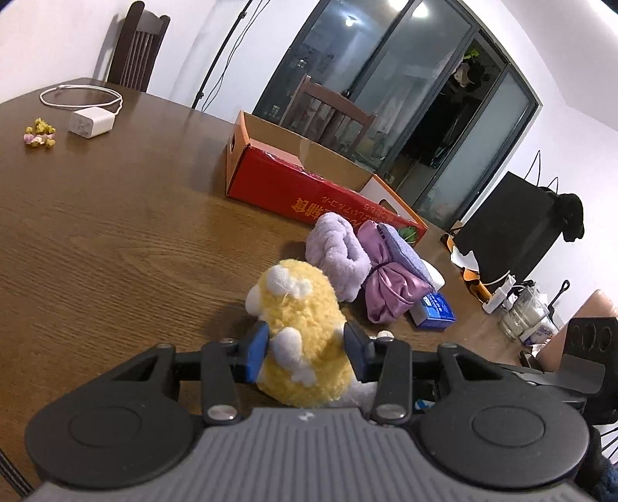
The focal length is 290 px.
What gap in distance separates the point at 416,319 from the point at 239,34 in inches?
73.70

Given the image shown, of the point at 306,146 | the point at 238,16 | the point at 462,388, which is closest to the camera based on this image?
the point at 462,388

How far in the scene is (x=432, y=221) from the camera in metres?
2.770

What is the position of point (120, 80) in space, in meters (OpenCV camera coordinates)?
(-0.509, -0.484, 0.542)

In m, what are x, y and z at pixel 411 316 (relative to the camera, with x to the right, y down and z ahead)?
(0.129, 0.072, 0.341)

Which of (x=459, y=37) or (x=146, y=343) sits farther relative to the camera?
(x=459, y=37)

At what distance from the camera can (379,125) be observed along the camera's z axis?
209.1cm

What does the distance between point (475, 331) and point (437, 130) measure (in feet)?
10.548

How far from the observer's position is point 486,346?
0.399 meters

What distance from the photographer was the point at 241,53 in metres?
1.465

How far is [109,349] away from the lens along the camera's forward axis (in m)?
0.130

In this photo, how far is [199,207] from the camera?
0.287 metres

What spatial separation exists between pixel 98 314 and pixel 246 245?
16.2 centimetres

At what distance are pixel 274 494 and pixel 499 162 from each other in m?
3.181

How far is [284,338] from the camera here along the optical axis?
0.447 feet

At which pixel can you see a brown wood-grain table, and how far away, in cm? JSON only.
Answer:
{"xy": [115, 231], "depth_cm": 19.7}

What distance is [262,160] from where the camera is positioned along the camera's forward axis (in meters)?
0.310

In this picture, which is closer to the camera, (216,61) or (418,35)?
(216,61)
